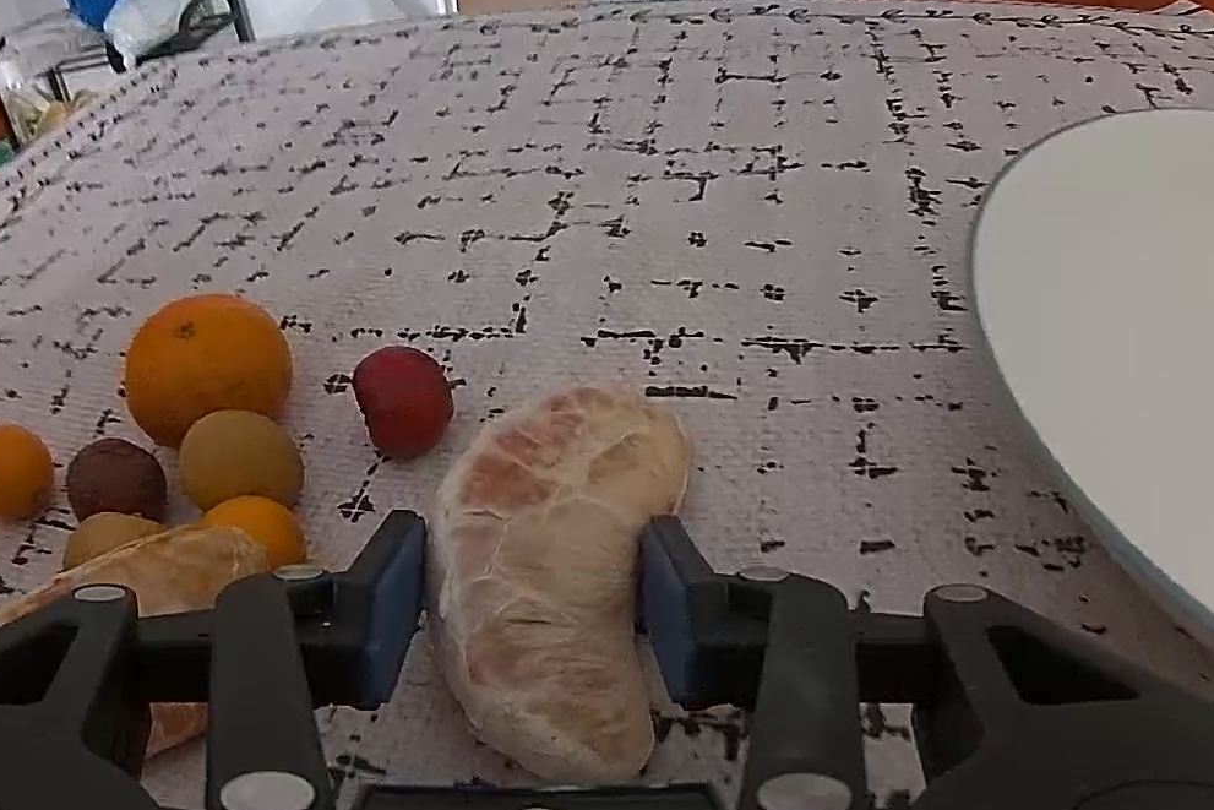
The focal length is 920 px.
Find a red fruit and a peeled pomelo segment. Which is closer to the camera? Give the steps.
Red fruit: pixel (403, 403), depth ≈ 20.3 cm
Peeled pomelo segment: pixel (556, 560), depth ≈ 12.2 cm
Depths: 12.2 < 20.3
Closer: peeled pomelo segment
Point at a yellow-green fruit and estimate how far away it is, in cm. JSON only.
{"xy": [240, 458], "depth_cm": 19.0}
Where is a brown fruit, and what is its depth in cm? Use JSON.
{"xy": [118, 480], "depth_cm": 19.2}
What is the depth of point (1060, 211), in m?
0.198
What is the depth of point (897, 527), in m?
0.170
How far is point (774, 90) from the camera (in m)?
0.340
